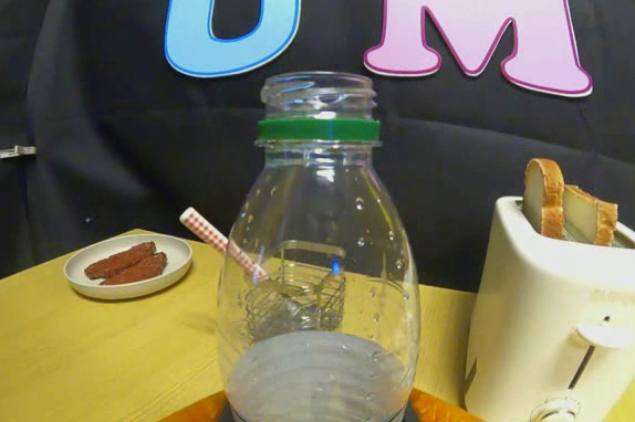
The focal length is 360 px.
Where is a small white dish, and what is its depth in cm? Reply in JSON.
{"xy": [175, 246], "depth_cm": 57.3}
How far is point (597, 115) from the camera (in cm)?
36.4
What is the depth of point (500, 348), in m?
0.193
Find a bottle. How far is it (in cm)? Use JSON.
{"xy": [318, 285], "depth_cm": 8.6}
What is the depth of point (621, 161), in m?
0.371
